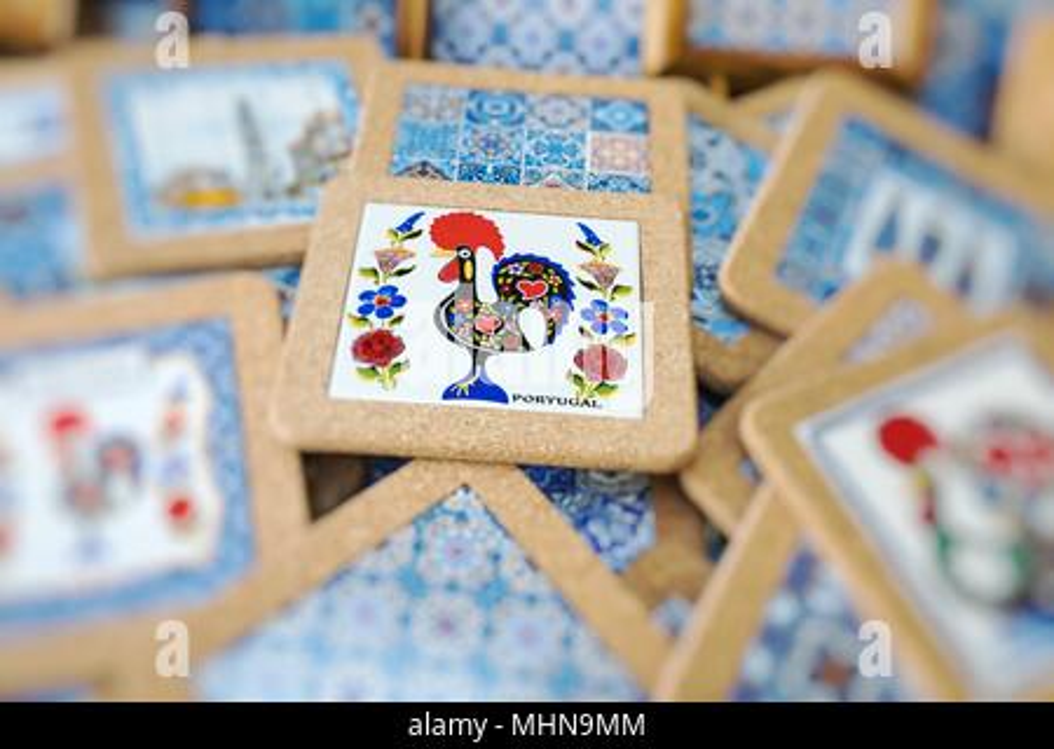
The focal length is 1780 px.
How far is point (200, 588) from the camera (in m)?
0.381
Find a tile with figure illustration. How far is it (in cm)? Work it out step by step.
Position in the image: (490, 326)
Opposite edges: (293, 321), (687, 335)
Span in the image = √((687 - 293)² + (335 - 321)²) = 394 px
Real span ≈ 9.3 cm
Distance = focal length · real span / span in the image = 1780 · 9.3 / 394 = 42.0 cm
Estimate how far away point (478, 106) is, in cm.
46.7
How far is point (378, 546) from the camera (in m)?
0.392
